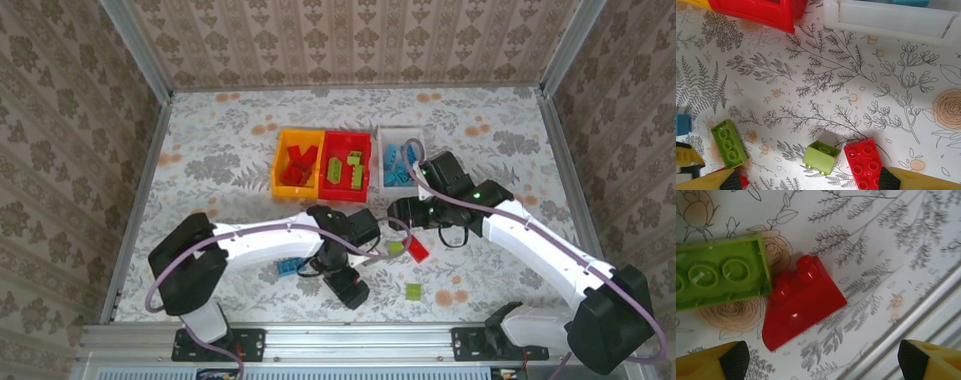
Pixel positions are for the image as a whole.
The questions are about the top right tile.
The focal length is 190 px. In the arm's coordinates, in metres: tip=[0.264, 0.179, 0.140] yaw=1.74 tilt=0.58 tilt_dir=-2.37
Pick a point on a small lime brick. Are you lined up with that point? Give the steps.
Small lime brick: pixel (820, 157)
Where the gripper would land: (848, 139)
Error right in the picture: about -0.023 m
Error up in the picture: about -0.013 m
Picture right, in the arm's axes = (cos(yaw), sin(yaw)) = (cos(1.74), sin(1.74)) = (-0.168, 0.986)
Picture up, in the arm's axes = (-sin(yaw), cos(yaw)) = (-0.986, -0.168)
Move = error right * picture right + error up * picture up = -0.023 * (-0.168, 0.986) + (-0.013) * (-0.986, -0.168) = (0.017, -0.020) m
Target = tip + move = (0.264, 0.179) + (0.017, -0.020) = (0.281, 0.159) m
Length of the move = sqrt(0.017^2 + (-0.020)^2) = 0.026 m
Lined up (within 0.02 m)? 0.026 >= 0.02, so no
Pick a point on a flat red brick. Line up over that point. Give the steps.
Flat red brick: pixel (864, 170)
Where the gripper would land: (848, 139)
Error right in the picture: about 0.019 m
Error up in the picture: about -0.028 m
Picture right, in the arm's axes = (cos(yaw), sin(yaw)) = (cos(1.74), sin(1.74)) = (-0.168, 0.986)
Picture up, in the arm's axes = (-sin(yaw), cos(yaw)) = (-0.986, -0.168)
Move = error right * picture right + error up * picture up = 0.019 * (-0.168, 0.986) + (-0.028) * (-0.986, -0.168) = (0.024, 0.023) m
Target = tip + move = (0.264, 0.179) + (0.024, 0.023) = (0.288, 0.202) m
Length of the move = sqrt(0.024^2 + 0.023^2) = 0.033 m
Lined up before the move (within 0.02 m)? 0.033 >= 0.02, so no
